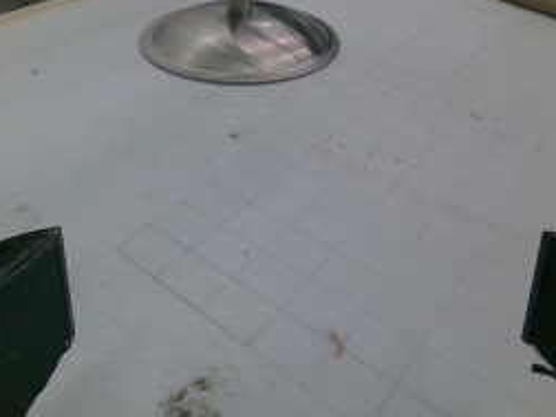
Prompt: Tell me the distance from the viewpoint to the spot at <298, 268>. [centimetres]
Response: 19.8 centimetres

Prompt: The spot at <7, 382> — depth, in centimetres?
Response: 6.8 centimetres

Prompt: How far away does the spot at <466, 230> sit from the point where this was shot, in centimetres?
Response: 22.2 centimetres

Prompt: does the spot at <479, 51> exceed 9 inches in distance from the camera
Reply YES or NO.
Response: YES

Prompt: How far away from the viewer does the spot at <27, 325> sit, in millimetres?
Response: 75 millimetres

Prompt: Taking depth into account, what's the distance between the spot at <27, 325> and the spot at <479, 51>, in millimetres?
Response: 383 millimetres

